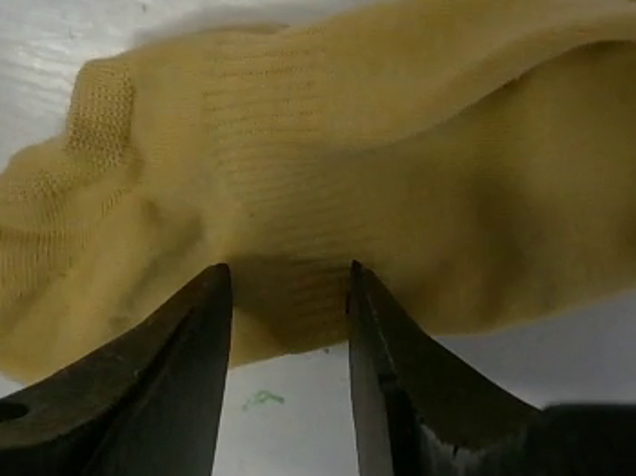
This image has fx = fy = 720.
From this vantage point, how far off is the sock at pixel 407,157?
0.136 meters
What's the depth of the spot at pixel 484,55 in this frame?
0.116 meters
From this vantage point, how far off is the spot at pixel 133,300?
0.151 meters
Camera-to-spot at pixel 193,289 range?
0.131 meters
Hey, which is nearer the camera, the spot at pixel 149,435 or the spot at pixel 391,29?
the spot at pixel 149,435
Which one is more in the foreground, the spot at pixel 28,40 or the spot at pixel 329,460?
the spot at pixel 28,40
